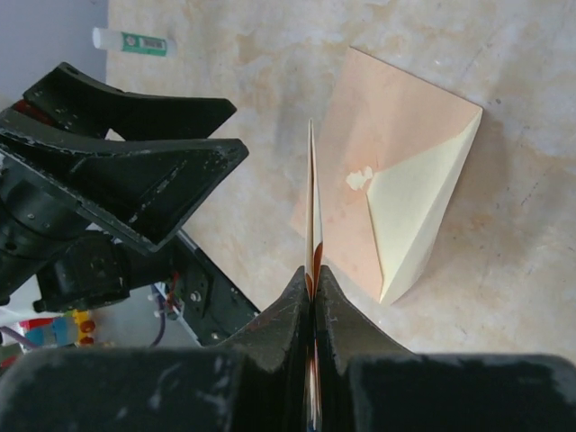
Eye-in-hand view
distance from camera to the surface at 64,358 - 35 mm
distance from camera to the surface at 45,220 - 254 mm
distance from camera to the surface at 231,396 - 33 mm
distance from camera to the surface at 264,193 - 384 mm
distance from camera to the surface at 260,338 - 80 mm
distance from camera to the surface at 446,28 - 228 mm
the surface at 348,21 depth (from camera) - 279 mm
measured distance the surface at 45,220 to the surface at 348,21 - 243 mm
